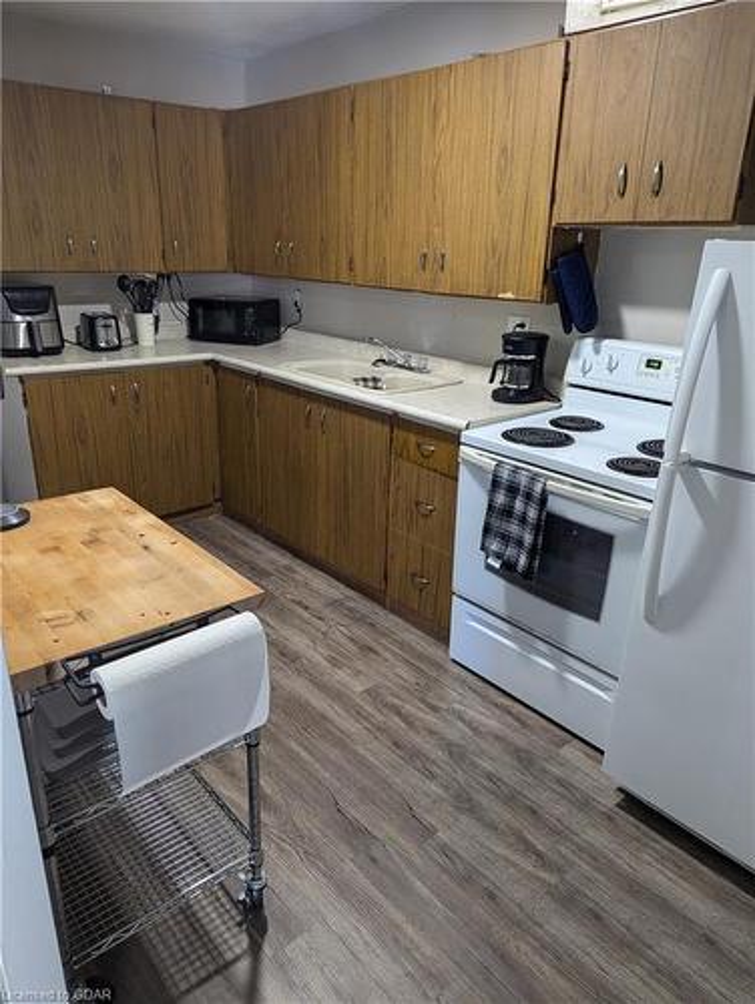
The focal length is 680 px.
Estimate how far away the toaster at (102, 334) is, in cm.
354.9
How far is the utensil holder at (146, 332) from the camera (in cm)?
374.6
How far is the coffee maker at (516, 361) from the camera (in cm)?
260.5
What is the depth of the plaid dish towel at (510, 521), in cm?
212.3
